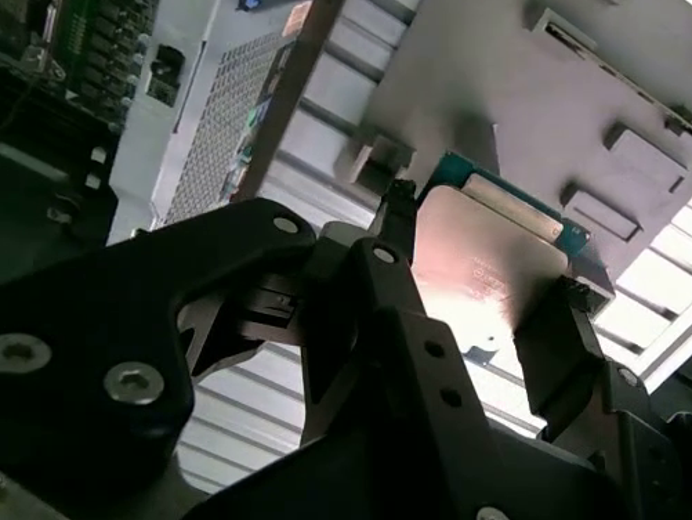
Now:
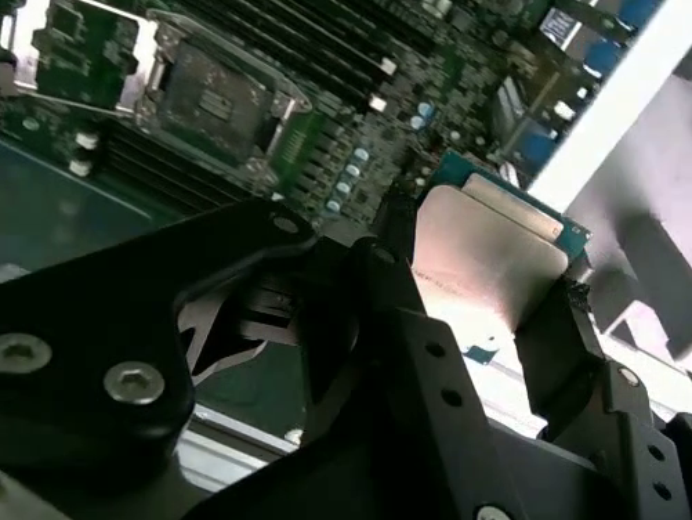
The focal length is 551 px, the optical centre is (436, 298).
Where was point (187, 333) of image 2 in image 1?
on the gripper
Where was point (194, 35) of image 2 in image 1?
out of view
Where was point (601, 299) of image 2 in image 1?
hidden
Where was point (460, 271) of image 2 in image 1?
moved
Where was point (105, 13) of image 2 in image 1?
out of view
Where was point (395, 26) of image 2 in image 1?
out of view
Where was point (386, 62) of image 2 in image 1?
out of view
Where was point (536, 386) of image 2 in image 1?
on the gripper
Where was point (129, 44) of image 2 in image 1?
out of view
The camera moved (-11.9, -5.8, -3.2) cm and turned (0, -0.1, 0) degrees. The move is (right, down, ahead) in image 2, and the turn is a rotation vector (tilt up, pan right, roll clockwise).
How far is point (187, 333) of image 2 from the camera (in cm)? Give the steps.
Same point in image 1: it moves with the camera, so can't triangulate
Depth: about 8.8 cm
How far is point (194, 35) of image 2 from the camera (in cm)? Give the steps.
Same point in image 1: out of view, so can't triangulate
Depth: about 31.5 cm
